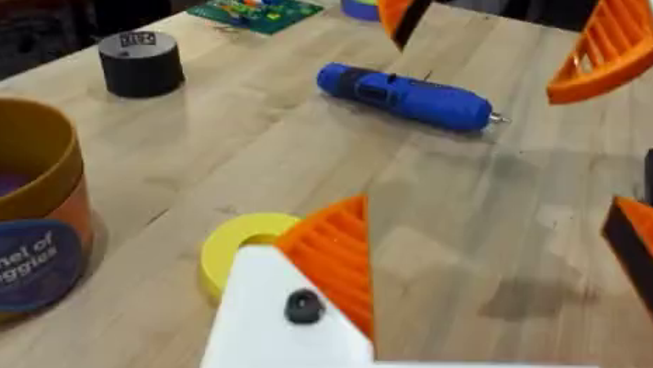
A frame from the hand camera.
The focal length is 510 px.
The straight-line distance between the yellow disc at (246, 236) and the screwdriver at (406, 94) is 263 millimeters.
Edge to edge, the black tape roll spans 82 millimeters.
Relative to the camera, the black tape roll sits at a depth of 561 millimeters.
Weighing the bucket against the yellow disc for camera distance, the nearer is the bucket.
